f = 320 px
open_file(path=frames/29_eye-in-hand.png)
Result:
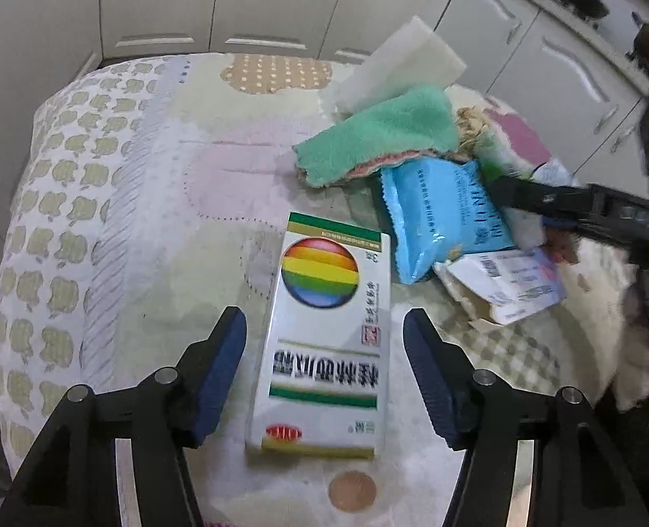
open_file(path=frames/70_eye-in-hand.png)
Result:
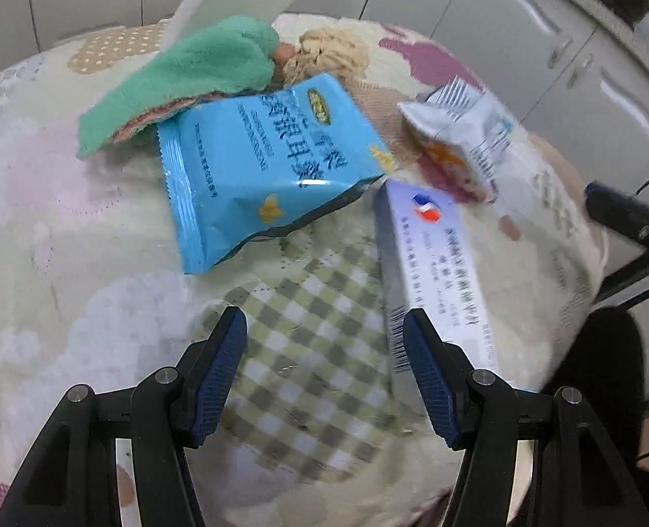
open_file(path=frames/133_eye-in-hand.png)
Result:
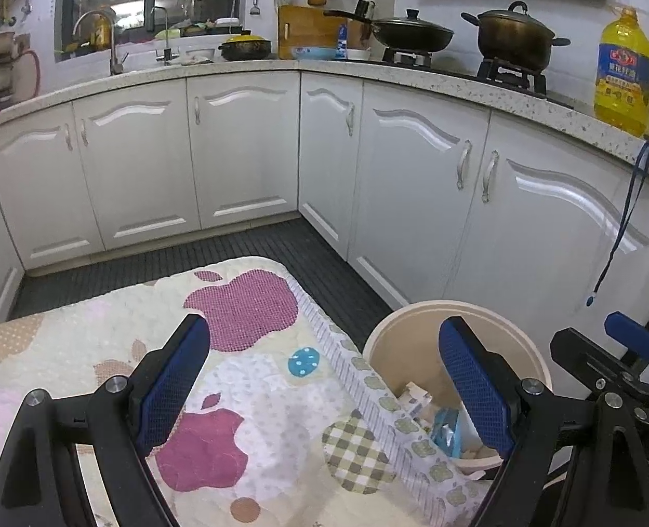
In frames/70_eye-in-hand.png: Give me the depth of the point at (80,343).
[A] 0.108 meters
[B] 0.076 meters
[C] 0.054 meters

[A]

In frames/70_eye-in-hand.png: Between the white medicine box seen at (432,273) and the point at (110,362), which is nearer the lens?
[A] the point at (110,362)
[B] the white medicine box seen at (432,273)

[A]

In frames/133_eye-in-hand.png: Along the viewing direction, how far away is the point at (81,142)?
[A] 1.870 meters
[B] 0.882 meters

[B]

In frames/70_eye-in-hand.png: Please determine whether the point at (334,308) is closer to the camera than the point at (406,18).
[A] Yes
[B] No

[A]

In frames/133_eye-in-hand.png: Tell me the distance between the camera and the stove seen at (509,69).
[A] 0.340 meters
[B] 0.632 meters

[B]

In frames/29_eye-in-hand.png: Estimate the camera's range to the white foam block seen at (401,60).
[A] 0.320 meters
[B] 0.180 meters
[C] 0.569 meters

[B]

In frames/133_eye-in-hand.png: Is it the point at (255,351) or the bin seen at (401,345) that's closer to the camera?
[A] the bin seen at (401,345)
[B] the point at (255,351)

[B]

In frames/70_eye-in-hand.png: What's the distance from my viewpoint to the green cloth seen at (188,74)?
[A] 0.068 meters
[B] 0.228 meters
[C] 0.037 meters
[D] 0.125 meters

[D]

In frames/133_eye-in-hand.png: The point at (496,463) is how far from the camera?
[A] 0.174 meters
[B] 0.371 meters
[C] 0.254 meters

[C]

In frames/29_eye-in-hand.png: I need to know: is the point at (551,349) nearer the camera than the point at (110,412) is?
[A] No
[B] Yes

[A]

